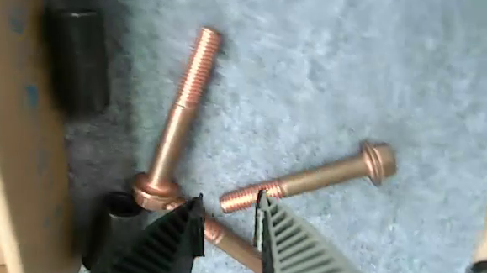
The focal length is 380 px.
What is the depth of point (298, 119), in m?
0.16
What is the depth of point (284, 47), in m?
0.14
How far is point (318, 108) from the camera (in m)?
0.16
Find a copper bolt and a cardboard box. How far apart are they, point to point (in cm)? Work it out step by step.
Copper bolt: pixel (373, 162), depth ≈ 16.1 cm
Cardboard box: pixel (17, 259), depth ≈ 11.2 cm
Offset in the image plane ≈ 12.7 cm
Depth offset = 16.1 - 11.2 = 4.9 cm
Distance = sqrt(offset in the image plane^2 + depth offset^2) = sqrt(12.7^2 + 4.9^2) = 13.6 cm
